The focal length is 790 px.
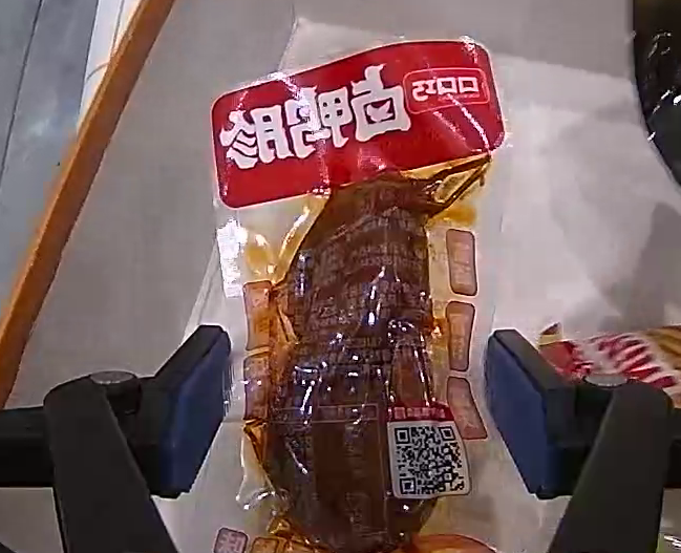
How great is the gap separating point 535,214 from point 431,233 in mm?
135

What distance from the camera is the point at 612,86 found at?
296mm

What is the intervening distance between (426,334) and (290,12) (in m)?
0.196

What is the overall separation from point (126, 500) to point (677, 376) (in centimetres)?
16.8

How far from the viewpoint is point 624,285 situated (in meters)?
0.269

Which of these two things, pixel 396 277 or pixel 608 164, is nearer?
pixel 396 277

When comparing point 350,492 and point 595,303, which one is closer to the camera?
point 350,492

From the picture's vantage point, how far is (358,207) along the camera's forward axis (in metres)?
0.160

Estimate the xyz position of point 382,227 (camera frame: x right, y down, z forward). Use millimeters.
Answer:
(8, -10, 158)

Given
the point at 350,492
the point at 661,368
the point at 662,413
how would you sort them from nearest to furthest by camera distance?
the point at 662,413, the point at 350,492, the point at 661,368

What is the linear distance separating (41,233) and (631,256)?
0.203 m

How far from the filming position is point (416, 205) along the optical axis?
159mm

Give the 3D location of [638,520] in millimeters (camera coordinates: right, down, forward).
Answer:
(29, 25, 72)

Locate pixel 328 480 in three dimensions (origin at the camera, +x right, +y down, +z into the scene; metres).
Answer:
(-0.002, 0.038, 0.145)

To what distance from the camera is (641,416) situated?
9.1 centimetres

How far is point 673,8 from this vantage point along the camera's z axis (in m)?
0.151

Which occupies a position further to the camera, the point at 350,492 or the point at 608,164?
the point at 608,164

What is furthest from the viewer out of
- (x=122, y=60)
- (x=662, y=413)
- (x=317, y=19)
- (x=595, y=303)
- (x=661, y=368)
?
(x=317, y=19)

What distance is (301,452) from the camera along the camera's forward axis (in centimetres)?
14.7

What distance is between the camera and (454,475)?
5.65 inches

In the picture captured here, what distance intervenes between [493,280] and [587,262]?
3.5cm

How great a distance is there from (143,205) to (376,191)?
0.080m

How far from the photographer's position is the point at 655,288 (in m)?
0.268
